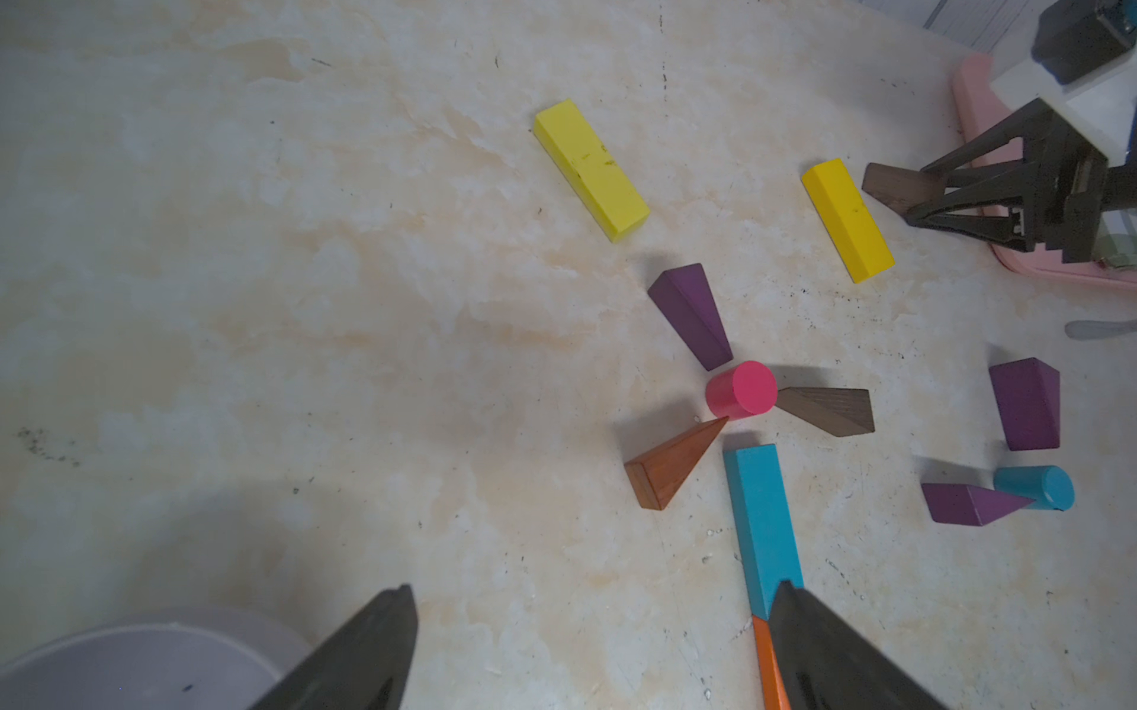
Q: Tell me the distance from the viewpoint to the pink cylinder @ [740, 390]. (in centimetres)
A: 22.8 cm
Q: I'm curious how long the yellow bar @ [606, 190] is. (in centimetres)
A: 9.2 cm
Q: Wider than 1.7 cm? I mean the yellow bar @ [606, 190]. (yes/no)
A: yes
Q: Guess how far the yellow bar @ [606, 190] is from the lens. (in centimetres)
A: 25.2 cm
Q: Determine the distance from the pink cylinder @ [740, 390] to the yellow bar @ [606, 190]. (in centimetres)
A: 14.2 cm
